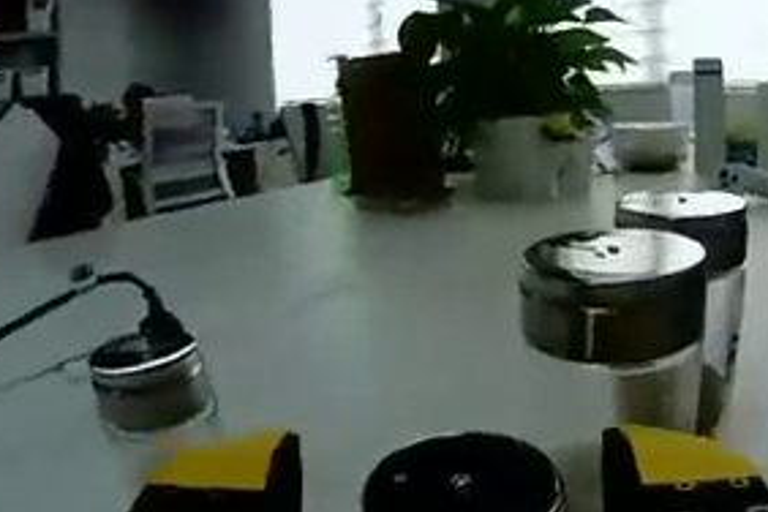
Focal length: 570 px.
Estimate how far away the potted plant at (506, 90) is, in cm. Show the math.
Physical size ≈ 31.2 cm
Endpoints: (440, 122), (609, 41)
Apparent size = sqrt((609 - 440)^2 + (122 - 41)^2) = 187 px
Depth = focal length * physical size / apparent size = 570 * 31.2 / 187 = 95.1 cm
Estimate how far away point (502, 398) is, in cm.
31.1
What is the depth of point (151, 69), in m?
4.704
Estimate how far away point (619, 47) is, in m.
2.526
